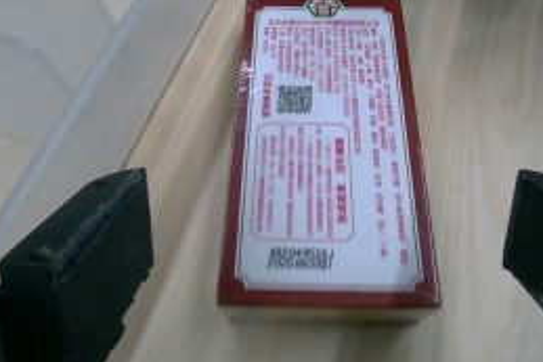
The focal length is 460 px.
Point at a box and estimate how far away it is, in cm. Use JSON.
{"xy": [328, 254], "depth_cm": 12.4}
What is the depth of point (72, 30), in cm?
14.2
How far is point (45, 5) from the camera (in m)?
0.135
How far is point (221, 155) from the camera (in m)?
0.166
